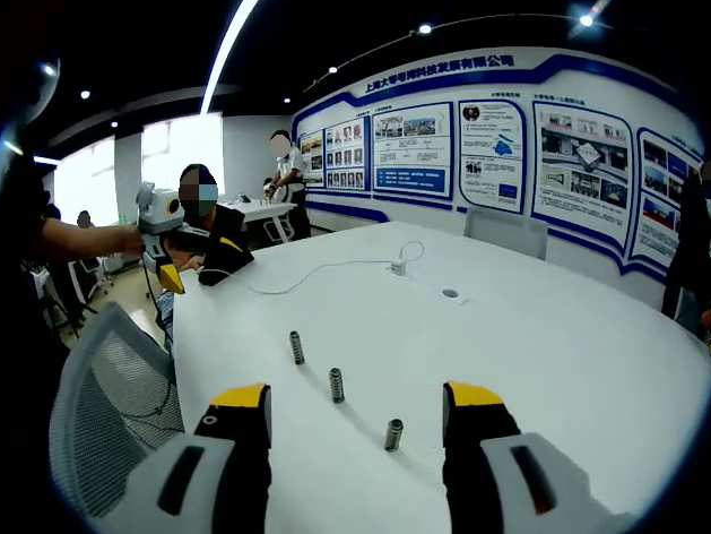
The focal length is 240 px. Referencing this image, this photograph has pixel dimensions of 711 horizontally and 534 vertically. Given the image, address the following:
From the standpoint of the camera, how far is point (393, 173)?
9.001 ft

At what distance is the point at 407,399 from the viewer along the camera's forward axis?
279 mm

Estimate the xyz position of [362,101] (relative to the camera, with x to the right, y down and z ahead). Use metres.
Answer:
(0.087, -2.299, 2.734)

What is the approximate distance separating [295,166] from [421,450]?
280.9 cm

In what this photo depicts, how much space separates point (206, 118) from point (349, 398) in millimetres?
5016

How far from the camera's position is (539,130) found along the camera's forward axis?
130.2cm

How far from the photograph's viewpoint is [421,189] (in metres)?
2.509

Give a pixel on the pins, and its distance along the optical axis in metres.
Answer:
(338, 385), 0.267 metres

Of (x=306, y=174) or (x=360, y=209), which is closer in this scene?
(x=360, y=209)

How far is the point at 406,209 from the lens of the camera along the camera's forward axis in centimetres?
276.2

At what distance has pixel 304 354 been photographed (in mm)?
369

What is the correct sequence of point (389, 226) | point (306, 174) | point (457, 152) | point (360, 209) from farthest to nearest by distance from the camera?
1. point (306, 174)
2. point (360, 209)
3. point (457, 152)
4. point (389, 226)

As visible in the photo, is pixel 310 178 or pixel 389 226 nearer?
pixel 389 226

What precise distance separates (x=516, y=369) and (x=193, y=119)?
5168 millimetres

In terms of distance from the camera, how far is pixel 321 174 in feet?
12.956

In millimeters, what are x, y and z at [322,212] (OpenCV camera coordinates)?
(-595, -996, 4234)

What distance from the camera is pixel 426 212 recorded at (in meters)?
2.543

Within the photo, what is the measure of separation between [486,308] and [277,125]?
202.06 inches
